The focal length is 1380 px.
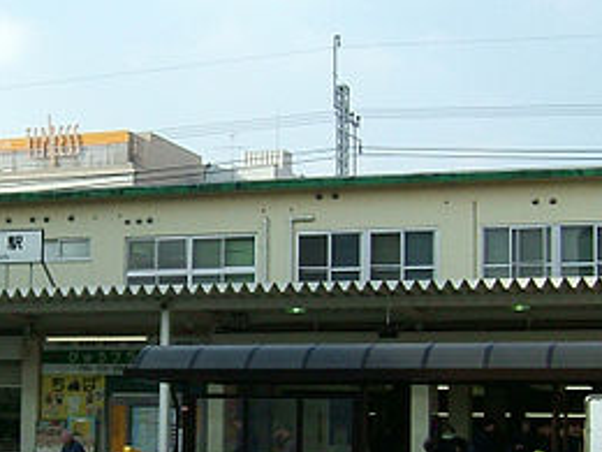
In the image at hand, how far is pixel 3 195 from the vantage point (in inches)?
1359

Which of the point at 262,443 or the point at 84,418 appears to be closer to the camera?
the point at 262,443

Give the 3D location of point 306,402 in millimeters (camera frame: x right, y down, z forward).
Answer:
(101, 2990, 23363)

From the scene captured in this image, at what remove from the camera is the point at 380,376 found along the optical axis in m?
23.2

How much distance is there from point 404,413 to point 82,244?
9302 millimetres

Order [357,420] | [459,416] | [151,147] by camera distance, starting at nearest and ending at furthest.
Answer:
[357,420]
[459,416]
[151,147]

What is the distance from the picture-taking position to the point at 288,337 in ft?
101

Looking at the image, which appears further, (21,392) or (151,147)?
(151,147)

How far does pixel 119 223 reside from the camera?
33.7 m

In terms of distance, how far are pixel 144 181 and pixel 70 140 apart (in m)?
7.80

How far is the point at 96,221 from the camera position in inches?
1336

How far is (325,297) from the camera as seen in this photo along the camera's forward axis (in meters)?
27.6

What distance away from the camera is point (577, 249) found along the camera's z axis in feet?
100

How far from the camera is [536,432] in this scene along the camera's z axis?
102 feet

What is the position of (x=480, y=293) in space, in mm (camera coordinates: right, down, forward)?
(3397, 1279, 26318)

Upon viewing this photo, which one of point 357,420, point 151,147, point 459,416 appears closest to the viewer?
point 357,420

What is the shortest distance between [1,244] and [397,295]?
32.9 feet

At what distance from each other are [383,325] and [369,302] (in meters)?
2.53

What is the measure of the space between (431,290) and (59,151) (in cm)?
4999

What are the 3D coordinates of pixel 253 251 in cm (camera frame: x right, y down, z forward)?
(-112, 60, 3256)

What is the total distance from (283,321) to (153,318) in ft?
9.53

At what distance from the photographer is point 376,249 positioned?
31.7 m

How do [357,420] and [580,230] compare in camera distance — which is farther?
[580,230]
